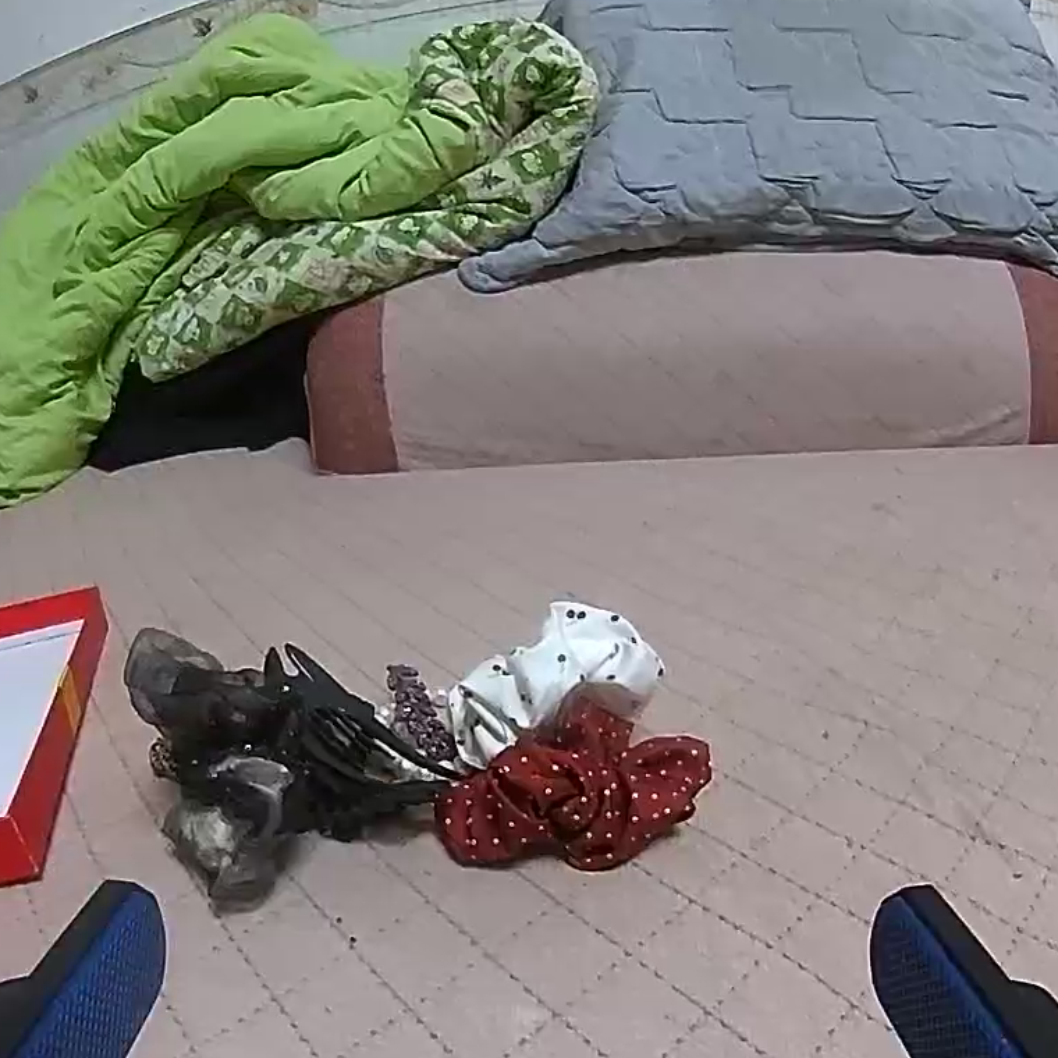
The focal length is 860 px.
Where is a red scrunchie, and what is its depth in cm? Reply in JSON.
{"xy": [583, 790], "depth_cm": 29.3}
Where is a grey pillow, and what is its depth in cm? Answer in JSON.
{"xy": [769, 112], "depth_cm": 69.4}
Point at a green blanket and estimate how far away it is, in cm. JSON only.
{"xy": [281, 180], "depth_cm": 77.6}
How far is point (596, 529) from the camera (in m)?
0.609
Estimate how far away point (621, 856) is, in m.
0.305
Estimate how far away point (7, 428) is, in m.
0.780
